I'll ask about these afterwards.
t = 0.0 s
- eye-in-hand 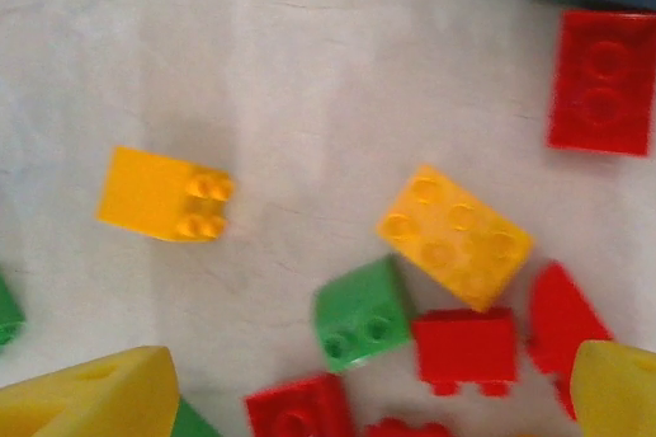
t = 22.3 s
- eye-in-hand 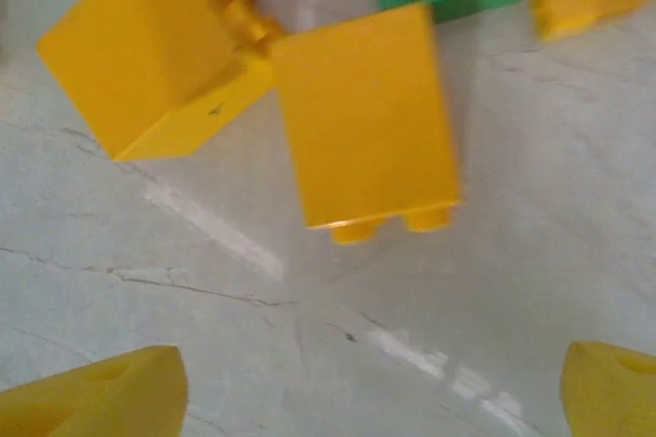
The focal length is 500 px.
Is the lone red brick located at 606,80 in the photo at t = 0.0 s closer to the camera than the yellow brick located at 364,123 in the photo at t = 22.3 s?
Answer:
No
